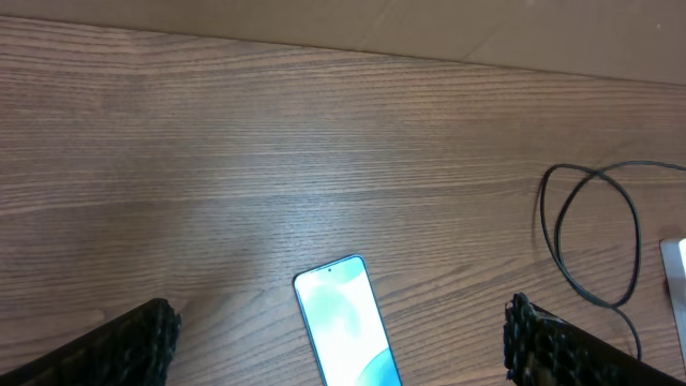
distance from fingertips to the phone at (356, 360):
28.3 cm.
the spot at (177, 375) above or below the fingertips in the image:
Below.
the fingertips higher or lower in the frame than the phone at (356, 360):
Higher.
